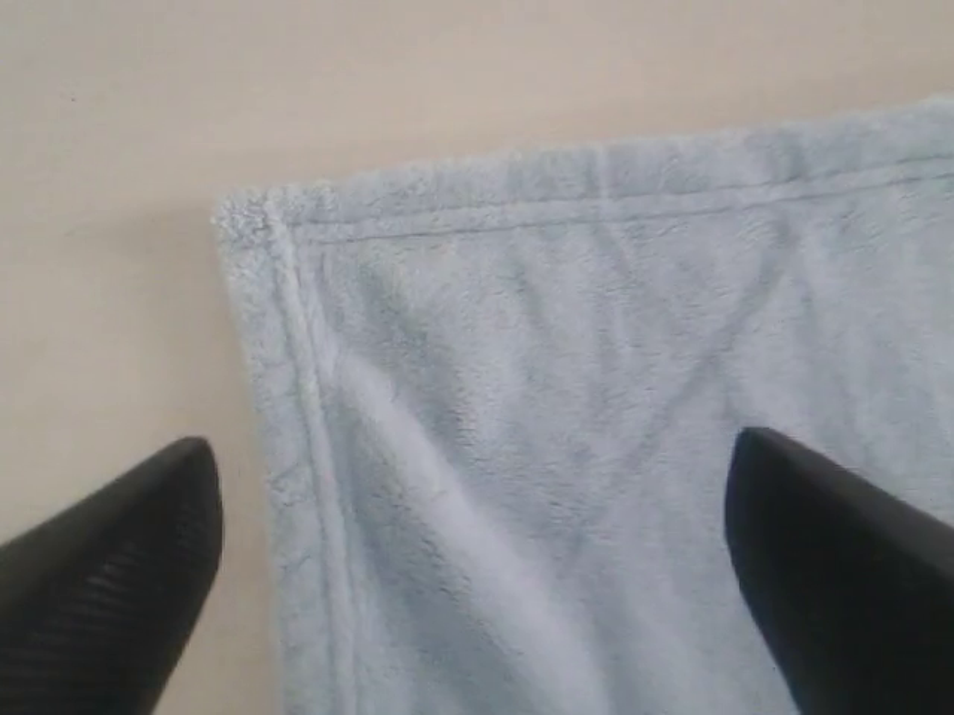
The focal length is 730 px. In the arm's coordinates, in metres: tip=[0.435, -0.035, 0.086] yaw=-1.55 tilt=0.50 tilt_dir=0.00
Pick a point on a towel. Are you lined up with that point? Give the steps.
Towel: at (515, 353)
Spot straight below the gripper: (475, 480)
Offset right in the image ≈ 0.013 m
Offset up in the image ≈ 0.038 m
Image right, in the arm's axes = (cos(yaw), sin(yaw)) = (cos(-1.55), sin(-1.55)) = (0.021, -1.000)
Image up, in the arm's axes = (-sin(yaw), cos(yaw)) = (1.000, 0.021)
Move = offset right × image right + offset up × image up = 0.013 × (0.021, -1.000) + 0.038 × (1.000, 0.021) = (0.038, -0.012) m
New position = tip + move = (0.435, -0.035) + (0.038, -0.012) = (0.473, -0.047) m
Distance to move = √(0.038² + (-0.012)²) = 0.040 m
Lined up (within 0.02 m)? 0.040 ≥ 0.02, so no
